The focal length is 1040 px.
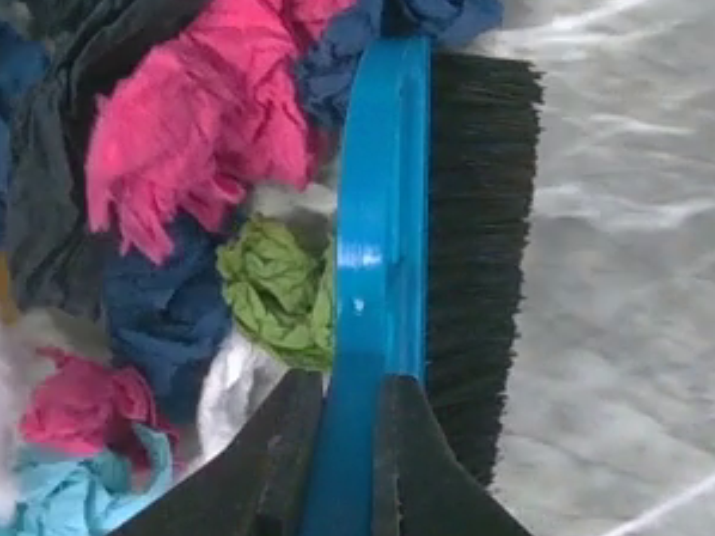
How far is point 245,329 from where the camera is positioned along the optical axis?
21.0cm

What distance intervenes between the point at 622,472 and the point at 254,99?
0.389ft

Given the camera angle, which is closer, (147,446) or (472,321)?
(472,321)

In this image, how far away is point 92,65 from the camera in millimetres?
193

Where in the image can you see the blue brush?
(383, 175)

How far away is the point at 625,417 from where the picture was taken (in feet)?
0.755

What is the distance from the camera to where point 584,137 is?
0.686 ft

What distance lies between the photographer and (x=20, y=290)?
0.205 meters

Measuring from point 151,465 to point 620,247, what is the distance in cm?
11.2

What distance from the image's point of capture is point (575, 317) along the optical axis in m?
0.223

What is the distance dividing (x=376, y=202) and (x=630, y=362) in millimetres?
109

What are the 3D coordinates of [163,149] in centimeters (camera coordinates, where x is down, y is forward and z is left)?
(-2.2, 19.1, 3.5)

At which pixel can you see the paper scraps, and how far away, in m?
[194, 104], 0.190 m

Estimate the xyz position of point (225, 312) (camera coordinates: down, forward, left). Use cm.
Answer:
(0.9, 21.3, 2.7)

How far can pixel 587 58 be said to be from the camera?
0.203 m

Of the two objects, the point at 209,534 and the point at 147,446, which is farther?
the point at 147,446

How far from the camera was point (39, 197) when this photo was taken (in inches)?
7.78

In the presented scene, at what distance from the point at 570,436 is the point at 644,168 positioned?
64 mm

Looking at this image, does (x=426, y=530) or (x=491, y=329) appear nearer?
(x=426, y=530)
